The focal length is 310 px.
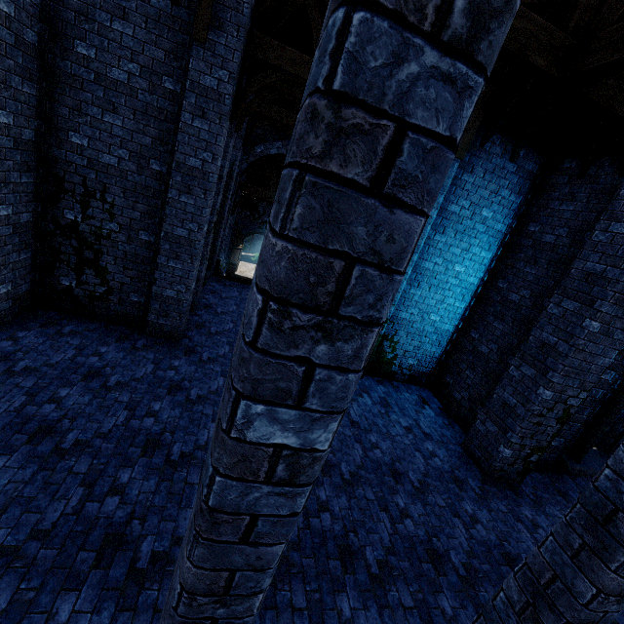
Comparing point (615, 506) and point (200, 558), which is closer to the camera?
point (200, 558)

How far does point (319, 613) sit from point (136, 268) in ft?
23.8

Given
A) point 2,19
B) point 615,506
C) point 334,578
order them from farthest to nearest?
1. point 2,19
2. point 334,578
3. point 615,506

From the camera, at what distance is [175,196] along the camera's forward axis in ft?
21.9

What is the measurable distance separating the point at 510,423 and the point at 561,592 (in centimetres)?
468

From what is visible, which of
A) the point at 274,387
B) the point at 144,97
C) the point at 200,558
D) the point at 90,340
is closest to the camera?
the point at 274,387

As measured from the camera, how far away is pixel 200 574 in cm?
153

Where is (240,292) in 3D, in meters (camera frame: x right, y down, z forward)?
(-2.94, -0.82, 12.82)

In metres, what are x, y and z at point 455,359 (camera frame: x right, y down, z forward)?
(4.31, 1.42, 9.35)

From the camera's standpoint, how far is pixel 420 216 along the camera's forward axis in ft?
3.33

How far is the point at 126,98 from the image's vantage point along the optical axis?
614 centimetres

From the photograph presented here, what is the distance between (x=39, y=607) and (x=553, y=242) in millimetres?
10345

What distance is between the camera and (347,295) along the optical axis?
1066 millimetres

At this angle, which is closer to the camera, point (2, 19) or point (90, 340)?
point (2, 19)

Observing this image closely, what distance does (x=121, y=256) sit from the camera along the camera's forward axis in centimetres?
724

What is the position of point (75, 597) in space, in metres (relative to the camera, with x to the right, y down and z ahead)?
(-2.38, 2.87, 3.14)

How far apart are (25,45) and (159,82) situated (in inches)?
79.5

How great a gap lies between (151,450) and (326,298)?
202 inches

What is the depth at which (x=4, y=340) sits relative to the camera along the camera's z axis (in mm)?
6035

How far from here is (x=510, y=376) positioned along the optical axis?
6.97 m

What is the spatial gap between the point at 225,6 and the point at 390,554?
376 inches

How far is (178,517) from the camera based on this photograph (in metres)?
4.14

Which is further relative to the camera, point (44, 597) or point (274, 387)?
point (44, 597)
